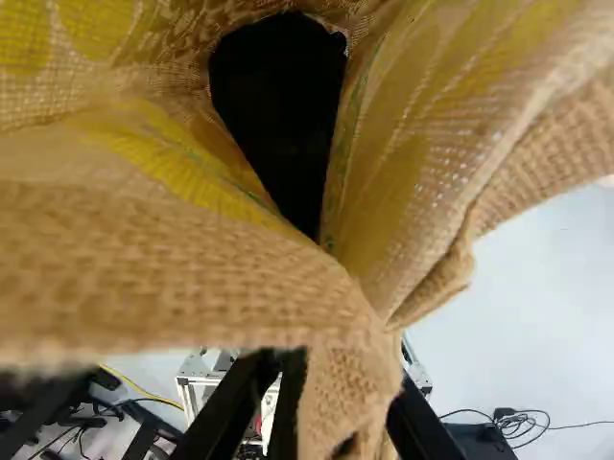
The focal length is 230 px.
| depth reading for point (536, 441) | 135 cm. |
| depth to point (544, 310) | 111 cm. |
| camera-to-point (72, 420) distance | 129 cm. |
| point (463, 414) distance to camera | 125 cm. |
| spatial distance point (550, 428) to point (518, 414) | 37 cm. |
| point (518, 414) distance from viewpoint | 124 cm. |
